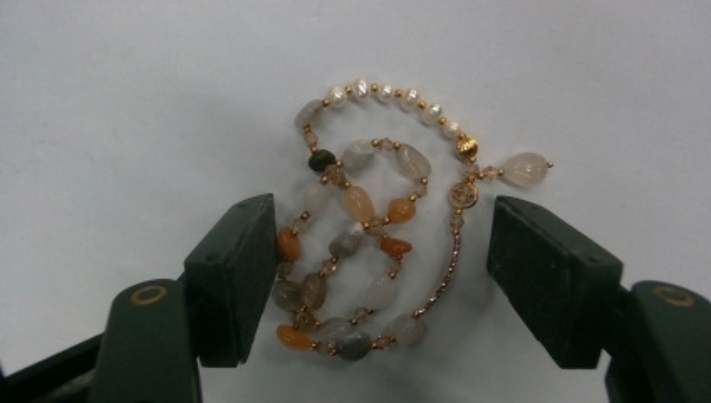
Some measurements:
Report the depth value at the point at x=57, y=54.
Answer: Relative to the camera, the point at x=57, y=54 sits at a depth of 10.2 cm.
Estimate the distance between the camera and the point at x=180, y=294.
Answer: The estimated depth of the point at x=180, y=294 from the camera is 6.3 cm.
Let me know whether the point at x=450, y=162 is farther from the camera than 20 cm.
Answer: no
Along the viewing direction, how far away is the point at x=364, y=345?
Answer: The picture puts the point at x=364, y=345 at a depth of 10.3 cm.
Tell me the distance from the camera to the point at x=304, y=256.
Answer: The point at x=304, y=256 lies at roughly 10.5 cm from the camera.
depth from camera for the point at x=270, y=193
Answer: The point at x=270, y=193 lies at roughly 10.4 cm from the camera.
